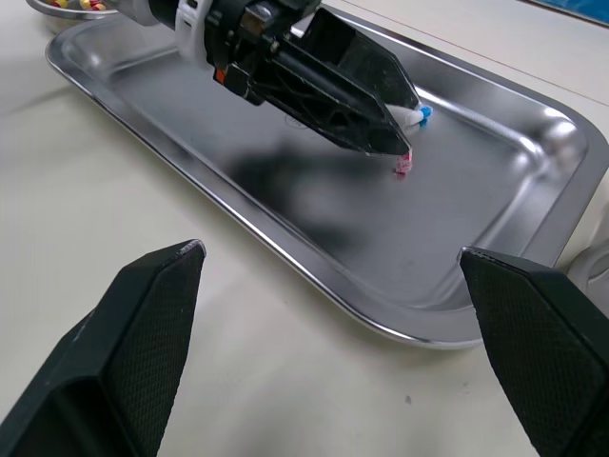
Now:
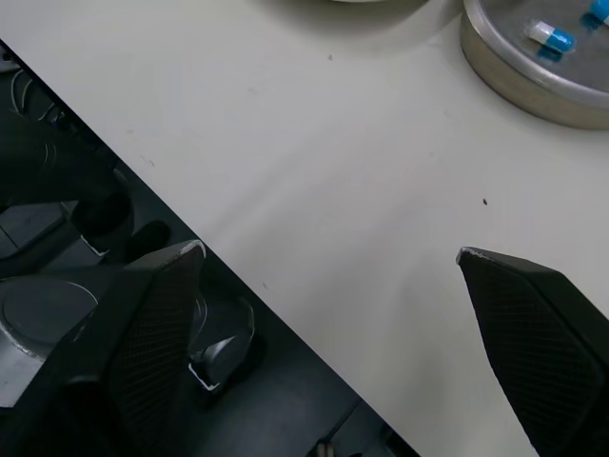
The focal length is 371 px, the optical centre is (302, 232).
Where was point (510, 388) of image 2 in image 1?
on the gripper
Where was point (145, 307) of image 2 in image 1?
on the gripper
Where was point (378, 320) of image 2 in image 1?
out of view
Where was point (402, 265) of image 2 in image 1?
out of view
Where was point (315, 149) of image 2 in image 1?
out of view
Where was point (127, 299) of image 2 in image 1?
on the gripper
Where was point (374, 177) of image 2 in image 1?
out of view
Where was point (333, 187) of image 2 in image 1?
out of view
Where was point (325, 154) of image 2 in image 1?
out of view
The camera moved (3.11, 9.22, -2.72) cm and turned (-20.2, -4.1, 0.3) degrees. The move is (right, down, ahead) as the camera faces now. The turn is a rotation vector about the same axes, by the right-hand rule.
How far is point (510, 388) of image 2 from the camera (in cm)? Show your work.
Same point in image 1: it moves with the camera, so can't triangulate
Depth by eye ≈ 7.8 cm
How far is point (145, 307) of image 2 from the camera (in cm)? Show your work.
Same point in image 1: it moves with the camera, so can't triangulate
Depth by eye ≈ 6.5 cm
